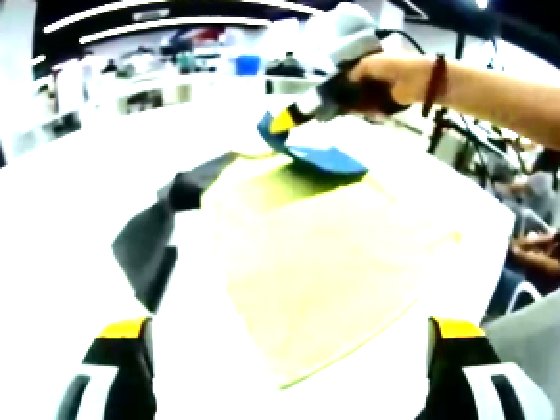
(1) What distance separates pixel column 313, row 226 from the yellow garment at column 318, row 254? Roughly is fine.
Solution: Around 0.05 m.
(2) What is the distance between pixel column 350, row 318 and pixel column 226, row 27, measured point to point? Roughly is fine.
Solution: Around 6.73 m.
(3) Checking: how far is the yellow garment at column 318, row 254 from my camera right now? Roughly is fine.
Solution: Around 0.27 m.
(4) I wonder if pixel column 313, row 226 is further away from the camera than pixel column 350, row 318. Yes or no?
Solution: Yes.
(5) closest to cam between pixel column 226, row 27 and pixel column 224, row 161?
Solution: Pixel column 224, row 161.
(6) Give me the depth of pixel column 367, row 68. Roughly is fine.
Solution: Around 0.20 m.
